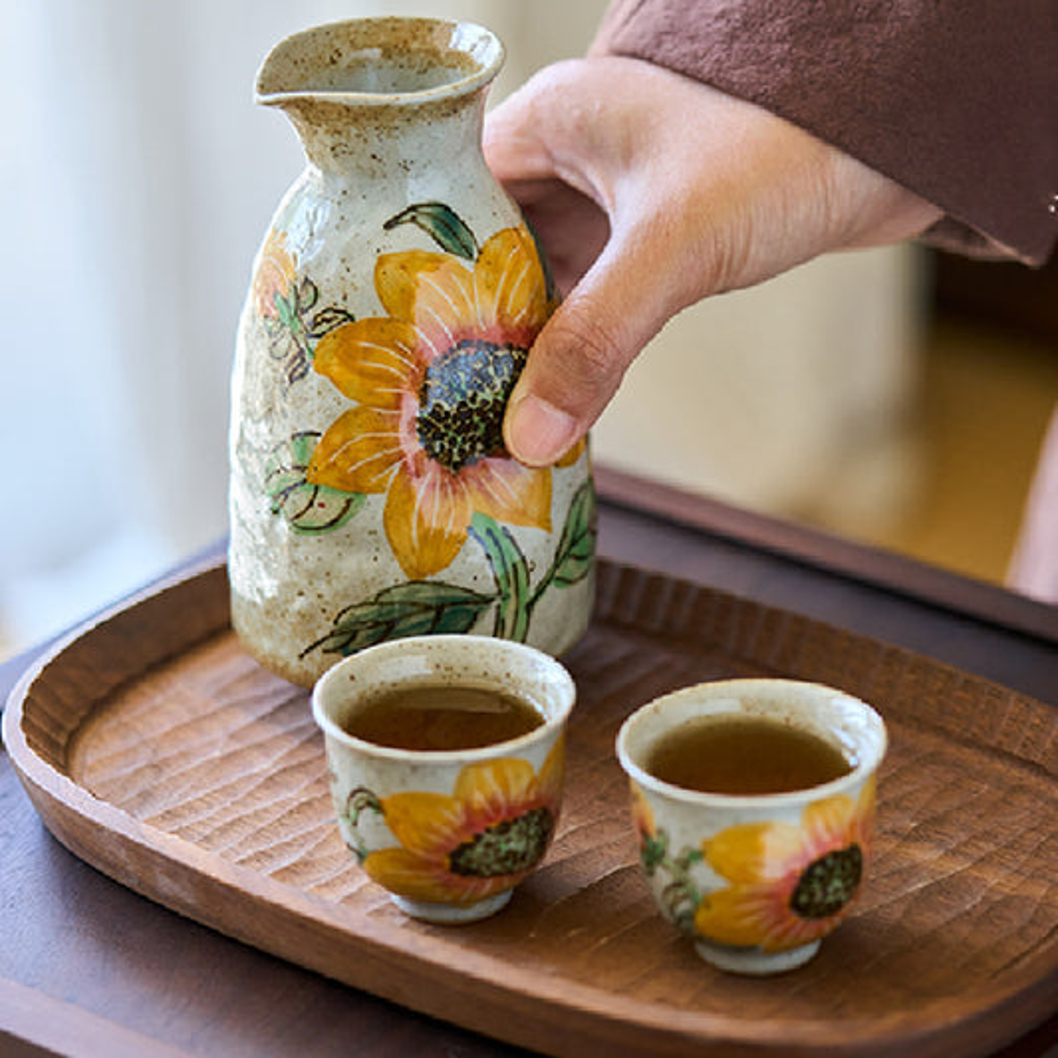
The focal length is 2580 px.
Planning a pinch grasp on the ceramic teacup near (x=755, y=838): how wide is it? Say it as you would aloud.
two inches
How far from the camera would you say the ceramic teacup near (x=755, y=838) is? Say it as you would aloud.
nineteen inches
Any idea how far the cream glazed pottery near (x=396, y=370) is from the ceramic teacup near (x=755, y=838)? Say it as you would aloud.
five inches
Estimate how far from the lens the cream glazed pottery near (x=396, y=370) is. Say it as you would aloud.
twenty-two inches
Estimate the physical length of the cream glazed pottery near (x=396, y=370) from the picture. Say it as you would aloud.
five inches
